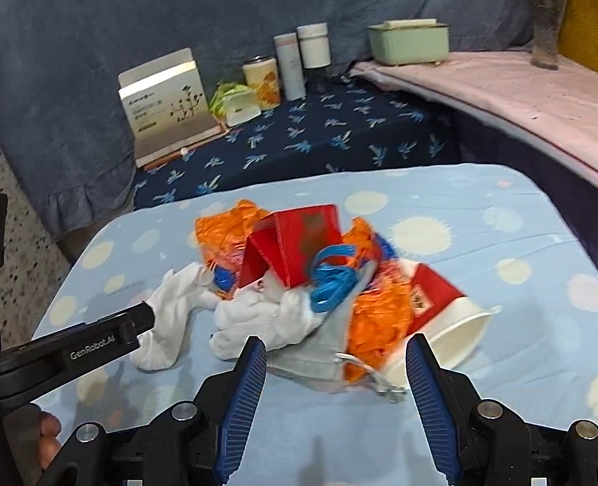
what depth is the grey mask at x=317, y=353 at About 0.221 m.
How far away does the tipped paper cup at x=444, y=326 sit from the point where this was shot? About 0.196 m.
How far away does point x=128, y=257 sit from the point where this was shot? About 0.430 m.
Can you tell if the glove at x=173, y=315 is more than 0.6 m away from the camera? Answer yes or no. No.
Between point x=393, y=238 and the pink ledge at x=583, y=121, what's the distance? About 0.469 m.
